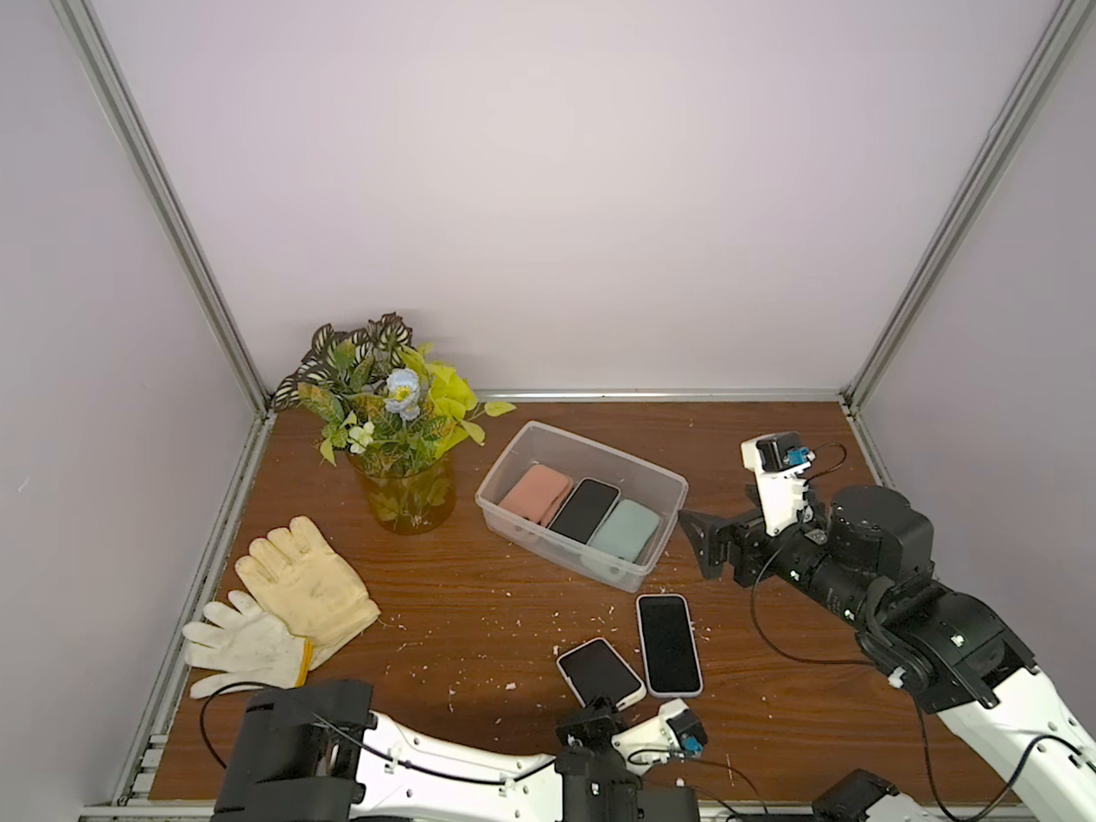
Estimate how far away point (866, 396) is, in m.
1.227
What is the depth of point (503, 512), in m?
0.954
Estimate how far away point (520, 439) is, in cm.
105.9
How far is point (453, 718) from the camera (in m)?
0.853
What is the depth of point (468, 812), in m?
0.460
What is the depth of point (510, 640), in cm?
92.6
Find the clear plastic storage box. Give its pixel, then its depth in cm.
(595, 511), 104.8 cm
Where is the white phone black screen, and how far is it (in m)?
(666, 629), 0.920 m
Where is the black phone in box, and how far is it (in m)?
(582, 516), 1.046 m
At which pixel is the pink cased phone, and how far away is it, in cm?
(538, 495), 106.6 cm
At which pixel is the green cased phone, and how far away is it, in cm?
(627, 522), 103.6 cm
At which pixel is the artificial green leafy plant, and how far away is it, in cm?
(390, 406), 87.0 cm
